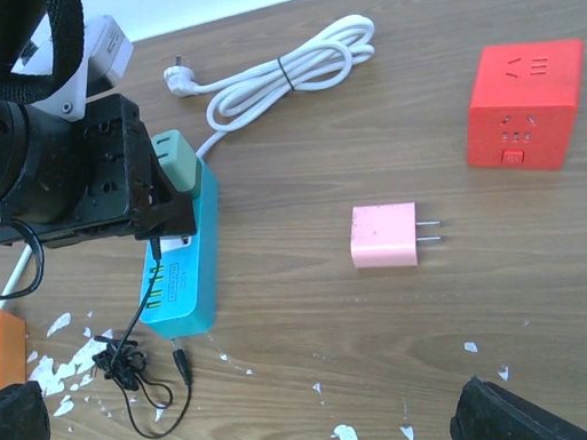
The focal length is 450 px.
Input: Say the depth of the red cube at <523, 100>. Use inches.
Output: 10.7 inches
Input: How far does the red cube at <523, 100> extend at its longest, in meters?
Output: 0.082 meters
